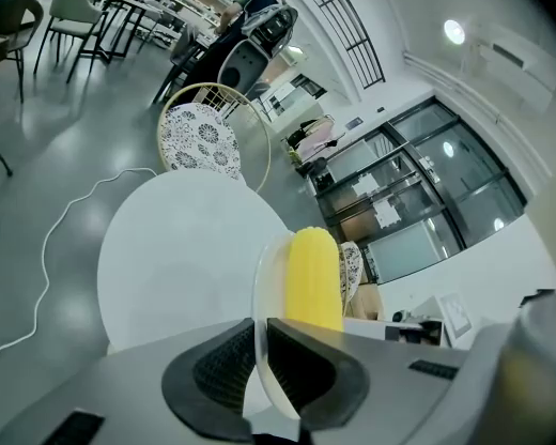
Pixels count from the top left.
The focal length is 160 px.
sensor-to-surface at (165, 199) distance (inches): 8.9
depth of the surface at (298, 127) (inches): 175.1
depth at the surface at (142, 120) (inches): 38.6
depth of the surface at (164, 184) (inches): 9.2
